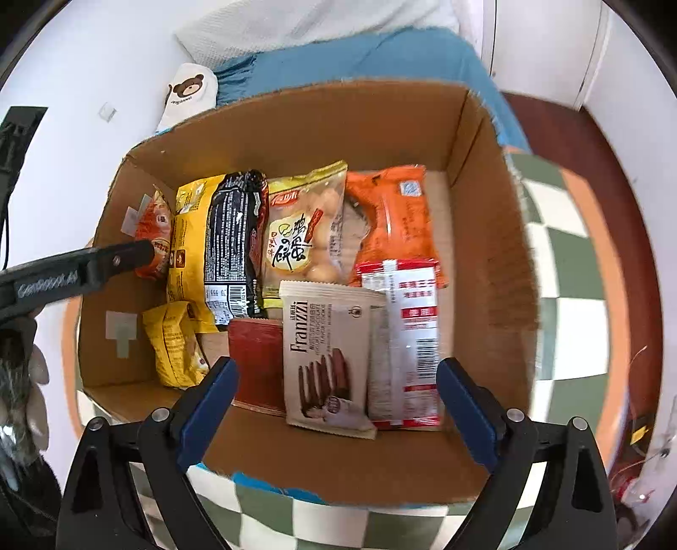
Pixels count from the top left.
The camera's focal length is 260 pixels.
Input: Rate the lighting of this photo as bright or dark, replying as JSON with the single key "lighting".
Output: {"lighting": "bright"}
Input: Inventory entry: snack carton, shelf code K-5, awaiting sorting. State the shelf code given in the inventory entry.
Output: K-5
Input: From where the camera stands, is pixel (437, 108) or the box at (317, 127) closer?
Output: pixel (437, 108)
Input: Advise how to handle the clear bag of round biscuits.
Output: Grip gently to avoid crushing them.
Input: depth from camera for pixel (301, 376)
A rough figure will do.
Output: 18 centimetres
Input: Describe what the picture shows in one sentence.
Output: A gripper with blue-padded fingers is held over an open cardboard box containing several packaged snacks, set on a green-and-white checkered surface.
